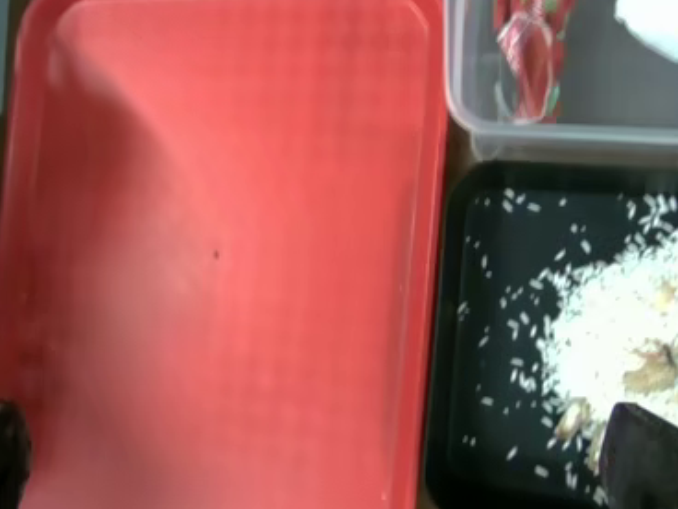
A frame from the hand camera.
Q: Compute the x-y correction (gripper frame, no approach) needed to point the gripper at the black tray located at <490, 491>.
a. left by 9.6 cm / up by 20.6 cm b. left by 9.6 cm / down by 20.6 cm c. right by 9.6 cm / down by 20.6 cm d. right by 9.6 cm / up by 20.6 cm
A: c. right by 9.6 cm / down by 20.6 cm
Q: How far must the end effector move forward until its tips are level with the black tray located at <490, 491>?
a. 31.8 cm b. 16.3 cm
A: b. 16.3 cm
